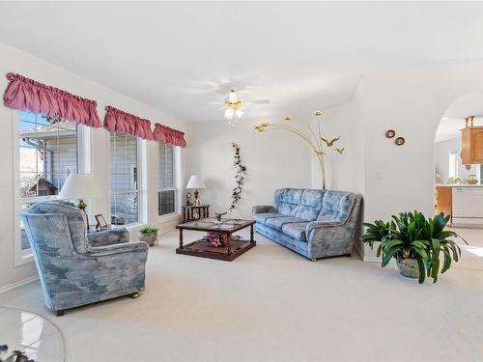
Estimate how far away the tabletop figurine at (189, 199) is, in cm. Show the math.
Edge pixels: (189, 192), (189, 205)
True size ≈ 33.5 cm
Size in pixels = 205 − 192 = 13 px
Focal length ≈ 270 px
Distance = focal length × true size / size in pixels = 270 × 33.5 / 13 = 695.8 cm
